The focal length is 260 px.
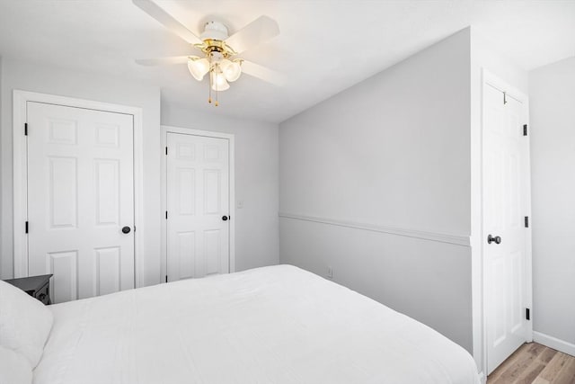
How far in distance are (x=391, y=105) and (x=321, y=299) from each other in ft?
5.62

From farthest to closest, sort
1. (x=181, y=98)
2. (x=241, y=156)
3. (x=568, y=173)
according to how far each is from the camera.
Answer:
(x=241, y=156), (x=181, y=98), (x=568, y=173)

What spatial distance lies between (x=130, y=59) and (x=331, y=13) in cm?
166

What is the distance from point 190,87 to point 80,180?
137 centimetres

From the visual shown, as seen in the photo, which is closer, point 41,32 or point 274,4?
point 274,4

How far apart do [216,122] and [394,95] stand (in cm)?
231

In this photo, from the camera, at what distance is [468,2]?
4.88ft

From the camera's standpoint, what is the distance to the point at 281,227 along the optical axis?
393 centimetres

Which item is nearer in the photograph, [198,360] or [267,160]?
[198,360]

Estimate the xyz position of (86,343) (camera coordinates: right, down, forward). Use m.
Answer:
(-0.82, 0.62, 1.05)

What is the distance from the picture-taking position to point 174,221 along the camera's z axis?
3.24m

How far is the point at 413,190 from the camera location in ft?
6.73

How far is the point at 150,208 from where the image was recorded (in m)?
2.63

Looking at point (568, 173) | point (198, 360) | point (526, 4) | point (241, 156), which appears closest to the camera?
point (198, 360)

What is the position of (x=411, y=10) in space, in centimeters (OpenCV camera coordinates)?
(74, -109, 155)

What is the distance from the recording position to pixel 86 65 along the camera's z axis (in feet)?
7.25

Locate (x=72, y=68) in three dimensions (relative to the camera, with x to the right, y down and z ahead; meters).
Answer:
(-1.90, -1.09, 2.28)

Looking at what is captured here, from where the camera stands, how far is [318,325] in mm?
1200

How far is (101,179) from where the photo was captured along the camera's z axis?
2441mm

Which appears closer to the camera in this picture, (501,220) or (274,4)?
(274,4)

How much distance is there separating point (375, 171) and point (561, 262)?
166 centimetres

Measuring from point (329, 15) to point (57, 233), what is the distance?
2802 millimetres

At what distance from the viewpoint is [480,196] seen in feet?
5.76
